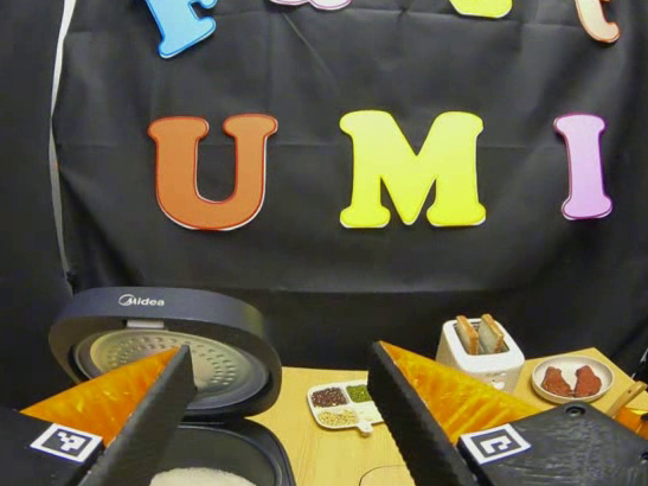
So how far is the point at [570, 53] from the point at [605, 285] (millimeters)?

It comes to 671 millimeters.

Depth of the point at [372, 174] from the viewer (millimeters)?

The point at [372, 174] sits about 815 millimeters away.

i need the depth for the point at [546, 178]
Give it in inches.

Depth: 30.9 inches.

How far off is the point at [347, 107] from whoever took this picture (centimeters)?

78.9 centimeters.

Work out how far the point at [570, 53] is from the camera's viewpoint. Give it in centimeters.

Roughly 70.2 centimeters.

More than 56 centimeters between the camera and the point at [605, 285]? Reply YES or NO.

YES.

